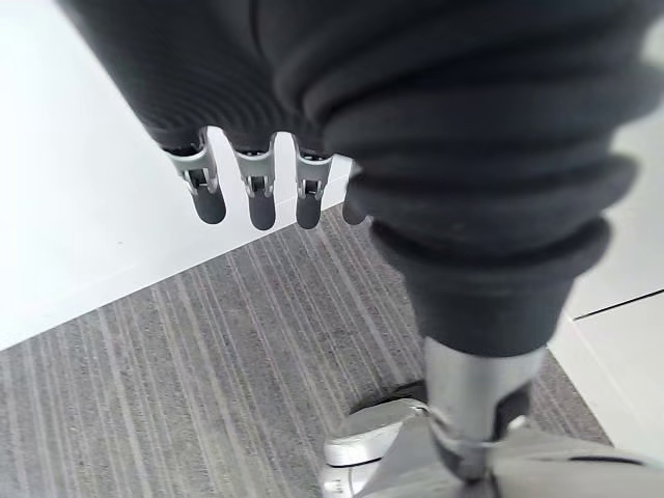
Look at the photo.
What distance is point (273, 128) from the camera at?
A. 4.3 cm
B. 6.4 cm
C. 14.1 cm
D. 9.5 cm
D
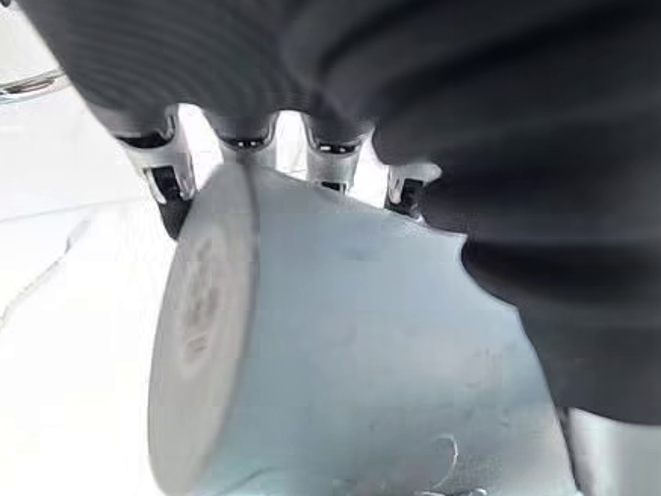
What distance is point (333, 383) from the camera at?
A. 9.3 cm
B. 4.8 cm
A
